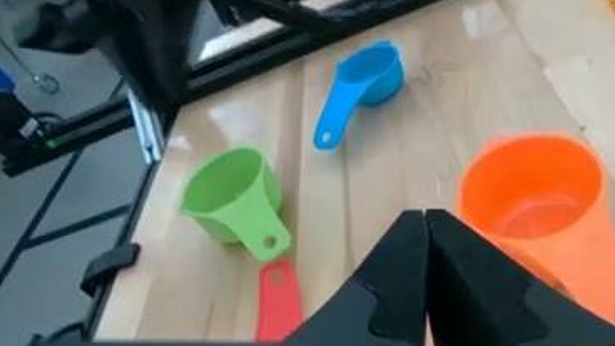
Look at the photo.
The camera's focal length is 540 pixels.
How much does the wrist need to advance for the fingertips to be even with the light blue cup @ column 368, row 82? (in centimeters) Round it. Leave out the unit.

39

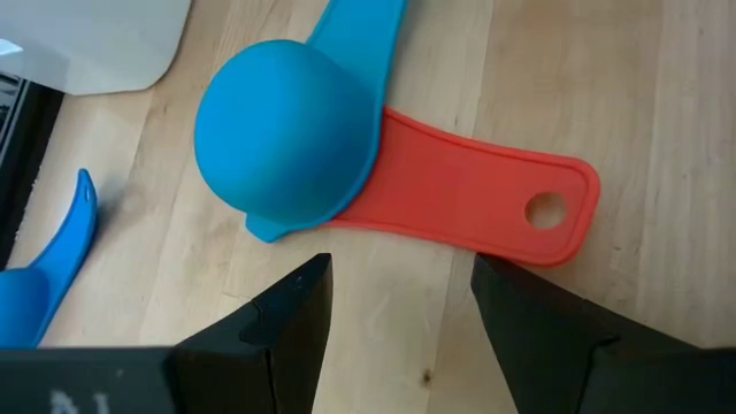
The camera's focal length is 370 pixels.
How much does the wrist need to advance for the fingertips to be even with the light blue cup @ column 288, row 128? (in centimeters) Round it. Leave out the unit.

2

